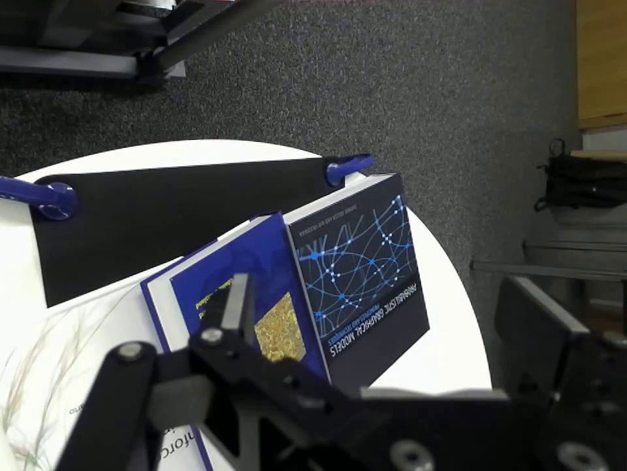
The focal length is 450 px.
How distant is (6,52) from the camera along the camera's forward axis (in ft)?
2.780

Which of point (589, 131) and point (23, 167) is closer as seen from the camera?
point (23, 167)

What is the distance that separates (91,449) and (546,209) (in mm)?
3457

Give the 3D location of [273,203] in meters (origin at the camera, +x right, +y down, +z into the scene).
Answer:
(-0.046, -0.036, 0.508)

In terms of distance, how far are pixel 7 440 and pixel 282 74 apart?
1347 millimetres

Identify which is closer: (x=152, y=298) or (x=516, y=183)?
(x=152, y=298)

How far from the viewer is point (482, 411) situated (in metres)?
0.090

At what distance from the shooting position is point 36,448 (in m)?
0.312

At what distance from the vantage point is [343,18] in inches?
65.56

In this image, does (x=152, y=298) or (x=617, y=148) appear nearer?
(x=152, y=298)

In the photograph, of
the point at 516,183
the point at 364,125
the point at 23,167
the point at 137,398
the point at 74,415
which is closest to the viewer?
the point at 137,398

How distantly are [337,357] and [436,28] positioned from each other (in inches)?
79.32

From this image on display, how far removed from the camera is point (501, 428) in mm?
86

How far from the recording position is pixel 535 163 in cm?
297.8

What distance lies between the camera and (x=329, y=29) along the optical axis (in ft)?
5.300

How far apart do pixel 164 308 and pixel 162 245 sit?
0.302 feet

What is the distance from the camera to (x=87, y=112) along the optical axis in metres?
1.036

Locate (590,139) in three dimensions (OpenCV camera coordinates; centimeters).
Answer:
(207.1, -72.4, 349.3)

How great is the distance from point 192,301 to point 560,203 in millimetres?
3244

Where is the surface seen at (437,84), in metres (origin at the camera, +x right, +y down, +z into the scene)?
(0.576, -0.706, 2.133)

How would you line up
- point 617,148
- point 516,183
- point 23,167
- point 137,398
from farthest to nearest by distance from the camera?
point 617,148 → point 516,183 → point 23,167 → point 137,398

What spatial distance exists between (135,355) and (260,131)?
135.6 cm

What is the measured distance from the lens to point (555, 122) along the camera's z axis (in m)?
3.196
